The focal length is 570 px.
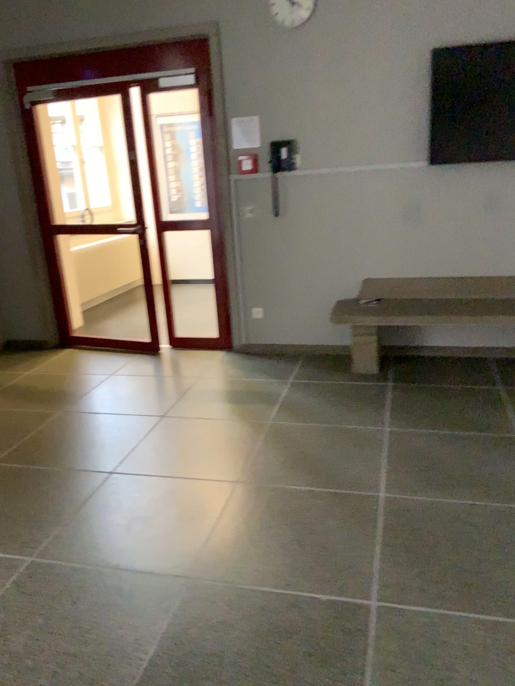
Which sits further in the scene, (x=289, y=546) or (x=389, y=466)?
(x=389, y=466)

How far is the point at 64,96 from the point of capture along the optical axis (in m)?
4.48

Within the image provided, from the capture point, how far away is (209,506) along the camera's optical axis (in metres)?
2.58

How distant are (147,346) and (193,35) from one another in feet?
7.98

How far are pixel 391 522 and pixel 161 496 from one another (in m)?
1.07

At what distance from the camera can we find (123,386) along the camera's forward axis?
161 inches

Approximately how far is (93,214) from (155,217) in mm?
668

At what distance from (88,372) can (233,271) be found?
1390 millimetres

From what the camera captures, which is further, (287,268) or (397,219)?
(287,268)

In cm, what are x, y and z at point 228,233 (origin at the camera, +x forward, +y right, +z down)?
(447, -22, -81)

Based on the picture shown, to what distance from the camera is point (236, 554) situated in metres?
2.25

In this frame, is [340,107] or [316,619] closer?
[316,619]

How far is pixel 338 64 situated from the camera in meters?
3.92

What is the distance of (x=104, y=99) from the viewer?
4.52m

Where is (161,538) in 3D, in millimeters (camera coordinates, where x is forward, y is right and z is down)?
(2373, -399, 851)

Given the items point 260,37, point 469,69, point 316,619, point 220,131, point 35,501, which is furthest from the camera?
point 220,131

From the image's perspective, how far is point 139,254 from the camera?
15.4ft

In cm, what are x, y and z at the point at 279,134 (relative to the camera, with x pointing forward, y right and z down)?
(417, 17, -148)

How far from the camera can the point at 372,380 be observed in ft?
12.8

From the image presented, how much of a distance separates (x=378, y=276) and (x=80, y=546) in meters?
2.86

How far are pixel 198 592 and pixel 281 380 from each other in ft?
6.89

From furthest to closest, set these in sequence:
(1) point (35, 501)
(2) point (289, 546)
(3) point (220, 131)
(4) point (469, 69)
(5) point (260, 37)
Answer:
(3) point (220, 131) → (5) point (260, 37) → (4) point (469, 69) → (1) point (35, 501) → (2) point (289, 546)

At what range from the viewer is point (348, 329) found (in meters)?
4.14
